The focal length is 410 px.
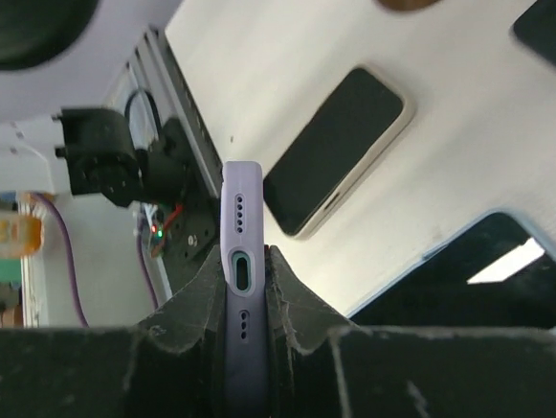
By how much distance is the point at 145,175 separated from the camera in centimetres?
43.3

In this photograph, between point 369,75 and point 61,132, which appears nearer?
point 369,75

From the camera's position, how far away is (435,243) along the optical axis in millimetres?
286

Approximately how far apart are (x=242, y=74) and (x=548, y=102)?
11.84 inches

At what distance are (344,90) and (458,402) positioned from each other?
1.105ft

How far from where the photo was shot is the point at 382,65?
33.9 centimetres

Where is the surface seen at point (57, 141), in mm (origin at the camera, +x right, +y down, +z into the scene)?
(-206, -63, 373)

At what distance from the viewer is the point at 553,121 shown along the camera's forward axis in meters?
0.253

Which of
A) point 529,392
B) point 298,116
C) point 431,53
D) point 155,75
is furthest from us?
point 155,75

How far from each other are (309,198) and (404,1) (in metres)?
0.173

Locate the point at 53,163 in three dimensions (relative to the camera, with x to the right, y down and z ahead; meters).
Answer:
(-0.206, -0.042, 0.365)

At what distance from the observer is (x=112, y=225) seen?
1.984 ft

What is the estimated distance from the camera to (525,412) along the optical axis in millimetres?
32

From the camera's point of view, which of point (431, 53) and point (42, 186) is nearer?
point (431, 53)

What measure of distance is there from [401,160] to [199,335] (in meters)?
0.271

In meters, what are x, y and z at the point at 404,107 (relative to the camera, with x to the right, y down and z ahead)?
(0.092, -0.074, 0.308)

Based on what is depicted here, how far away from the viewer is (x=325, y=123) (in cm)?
35.3

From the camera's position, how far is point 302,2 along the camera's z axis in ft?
1.366

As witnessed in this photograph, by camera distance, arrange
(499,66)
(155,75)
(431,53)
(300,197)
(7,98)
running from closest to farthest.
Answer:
(499,66), (431,53), (300,197), (155,75), (7,98)

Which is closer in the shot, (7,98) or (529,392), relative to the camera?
(529,392)

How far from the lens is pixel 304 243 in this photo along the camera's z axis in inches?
14.22

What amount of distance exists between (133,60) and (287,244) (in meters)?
0.470

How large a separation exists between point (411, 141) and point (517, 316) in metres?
0.137
